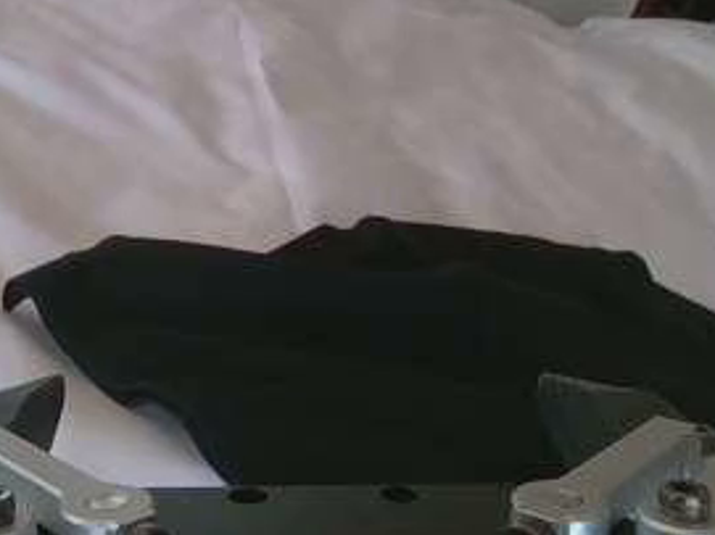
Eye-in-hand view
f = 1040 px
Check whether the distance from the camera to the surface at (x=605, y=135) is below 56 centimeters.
no

